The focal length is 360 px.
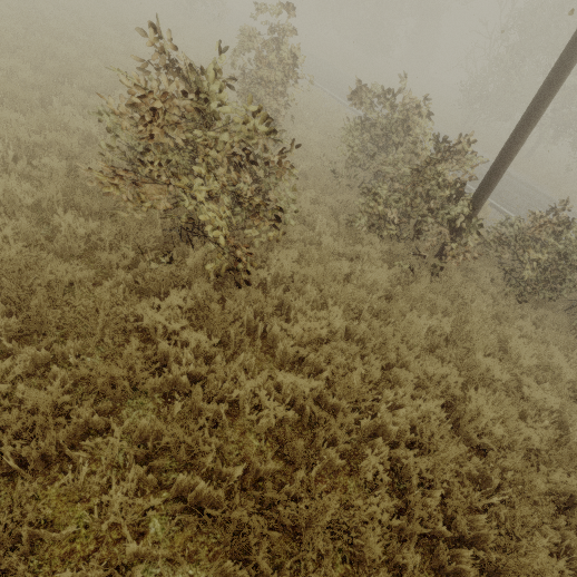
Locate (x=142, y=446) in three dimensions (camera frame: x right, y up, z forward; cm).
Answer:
(-133, -145, 324)

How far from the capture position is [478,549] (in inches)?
145

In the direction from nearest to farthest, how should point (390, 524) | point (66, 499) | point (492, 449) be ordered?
1. point (66, 499)
2. point (390, 524)
3. point (492, 449)

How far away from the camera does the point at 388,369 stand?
17.6ft

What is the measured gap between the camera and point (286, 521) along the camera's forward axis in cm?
313

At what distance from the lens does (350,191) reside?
919 centimetres

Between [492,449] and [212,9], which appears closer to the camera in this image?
[492,449]

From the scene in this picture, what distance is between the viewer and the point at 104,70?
1005 cm

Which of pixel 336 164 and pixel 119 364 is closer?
pixel 119 364

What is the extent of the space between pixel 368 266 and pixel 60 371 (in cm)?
499

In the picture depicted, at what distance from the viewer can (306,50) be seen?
29.2 meters

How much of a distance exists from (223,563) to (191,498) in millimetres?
599

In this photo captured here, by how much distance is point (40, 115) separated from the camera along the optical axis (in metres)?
7.28

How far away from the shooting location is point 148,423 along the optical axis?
147 inches

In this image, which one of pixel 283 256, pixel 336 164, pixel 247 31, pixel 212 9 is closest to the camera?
pixel 283 256

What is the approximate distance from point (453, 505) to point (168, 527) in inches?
115

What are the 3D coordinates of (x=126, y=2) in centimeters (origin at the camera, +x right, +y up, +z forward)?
(-813, 1435, 1860)

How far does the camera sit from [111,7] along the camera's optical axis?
17.3 m

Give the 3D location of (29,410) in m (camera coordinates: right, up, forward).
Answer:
(-2.36, -1.12, 3.28)

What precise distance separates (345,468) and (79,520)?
8.69ft

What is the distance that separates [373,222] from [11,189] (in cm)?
611

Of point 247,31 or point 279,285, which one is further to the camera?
point 247,31

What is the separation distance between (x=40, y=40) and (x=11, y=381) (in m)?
10.2
